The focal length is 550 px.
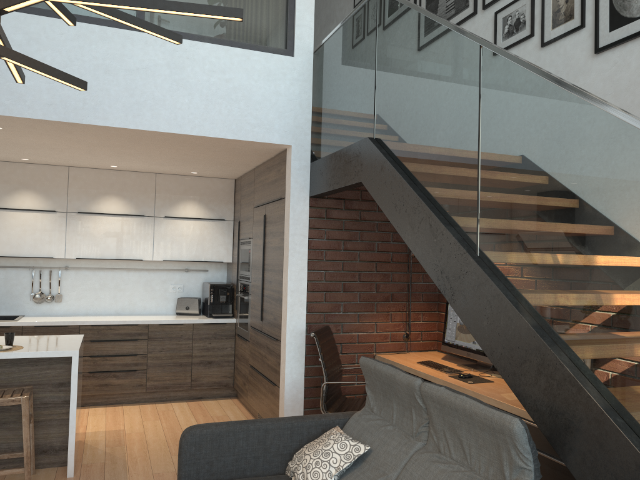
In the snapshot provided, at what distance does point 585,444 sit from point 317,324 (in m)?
2.74

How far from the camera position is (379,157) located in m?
3.25

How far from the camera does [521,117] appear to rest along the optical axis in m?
2.19

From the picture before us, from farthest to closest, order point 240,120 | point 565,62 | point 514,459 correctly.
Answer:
point 240,120 → point 565,62 → point 514,459

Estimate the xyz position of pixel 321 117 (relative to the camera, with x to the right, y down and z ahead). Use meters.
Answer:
(0.01, -0.96, 4.32)

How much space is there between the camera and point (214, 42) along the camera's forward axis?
4.17m

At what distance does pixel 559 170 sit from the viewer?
2.00 m

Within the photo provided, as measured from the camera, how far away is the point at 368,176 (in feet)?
11.1

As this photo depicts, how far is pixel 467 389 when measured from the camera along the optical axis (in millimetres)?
3358

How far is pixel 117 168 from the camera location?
5.74 meters

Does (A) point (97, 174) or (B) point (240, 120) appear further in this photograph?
(A) point (97, 174)

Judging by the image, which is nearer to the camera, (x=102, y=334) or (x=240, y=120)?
(x=240, y=120)

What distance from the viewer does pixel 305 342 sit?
4.34 meters

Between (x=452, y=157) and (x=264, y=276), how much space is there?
2.67m

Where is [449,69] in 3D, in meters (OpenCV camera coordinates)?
(0.63, -0.82, 2.68)

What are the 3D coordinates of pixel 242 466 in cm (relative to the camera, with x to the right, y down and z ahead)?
(-40, 116, 283)

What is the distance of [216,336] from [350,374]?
197 cm

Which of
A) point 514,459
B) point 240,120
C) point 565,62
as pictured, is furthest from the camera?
point 240,120

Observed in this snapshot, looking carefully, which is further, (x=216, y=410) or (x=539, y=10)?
(x=216, y=410)

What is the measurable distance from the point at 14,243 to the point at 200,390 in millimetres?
2386

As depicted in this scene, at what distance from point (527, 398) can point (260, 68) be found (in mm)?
3175

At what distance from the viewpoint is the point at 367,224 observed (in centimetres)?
456

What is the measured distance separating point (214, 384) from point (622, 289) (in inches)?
190
